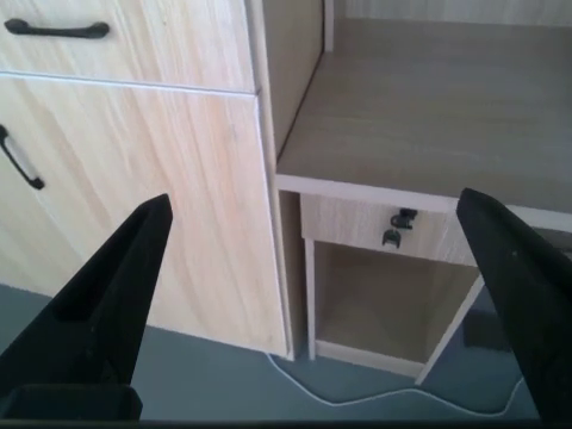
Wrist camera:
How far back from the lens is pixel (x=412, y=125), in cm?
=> 51.3cm
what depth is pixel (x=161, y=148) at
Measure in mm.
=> 477mm
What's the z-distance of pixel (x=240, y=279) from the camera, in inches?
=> 26.0in
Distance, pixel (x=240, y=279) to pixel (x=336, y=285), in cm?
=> 34.8cm
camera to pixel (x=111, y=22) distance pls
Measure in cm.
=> 37.1cm
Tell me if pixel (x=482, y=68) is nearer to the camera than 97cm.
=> Yes
